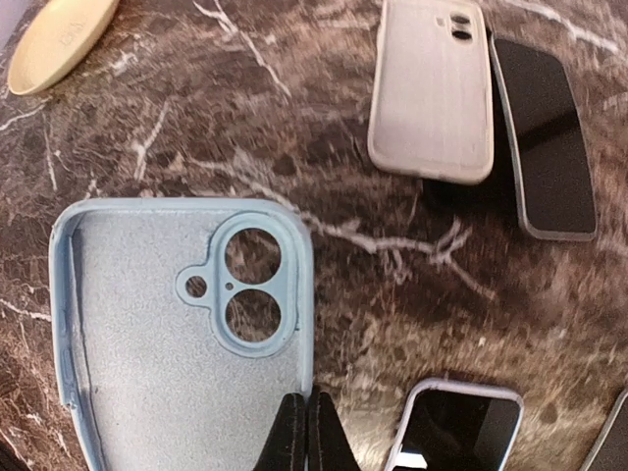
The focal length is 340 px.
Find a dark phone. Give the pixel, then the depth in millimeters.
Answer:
(545, 137), 175 millimeters

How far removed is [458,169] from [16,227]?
41.1 cm

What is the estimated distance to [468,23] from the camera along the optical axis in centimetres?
19.6

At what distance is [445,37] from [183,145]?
0.687 ft

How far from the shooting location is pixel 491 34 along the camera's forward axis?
0.651 feet

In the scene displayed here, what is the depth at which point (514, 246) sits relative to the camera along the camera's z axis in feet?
0.60

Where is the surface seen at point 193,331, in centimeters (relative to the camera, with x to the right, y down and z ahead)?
(-3.3, 2.8, 9.5)

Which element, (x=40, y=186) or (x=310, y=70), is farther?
(x=40, y=186)

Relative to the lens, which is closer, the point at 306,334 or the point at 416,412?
the point at 306,334

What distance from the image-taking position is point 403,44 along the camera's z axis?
0.19m

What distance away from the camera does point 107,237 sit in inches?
3.50

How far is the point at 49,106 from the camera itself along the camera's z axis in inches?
11.38

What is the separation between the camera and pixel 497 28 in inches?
8.18

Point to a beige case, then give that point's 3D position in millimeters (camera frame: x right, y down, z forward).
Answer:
[432, 88], at (81, -93, 189)

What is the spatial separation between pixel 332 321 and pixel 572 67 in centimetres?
27.9

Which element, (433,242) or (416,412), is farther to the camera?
(433,242)

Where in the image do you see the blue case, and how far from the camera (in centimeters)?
(168, 354), 9.4 centimeters

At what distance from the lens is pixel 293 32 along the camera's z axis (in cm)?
23.8

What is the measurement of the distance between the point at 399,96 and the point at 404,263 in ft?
0.34

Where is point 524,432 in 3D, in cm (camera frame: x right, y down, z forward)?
(14.4, 12.8, 16.2)
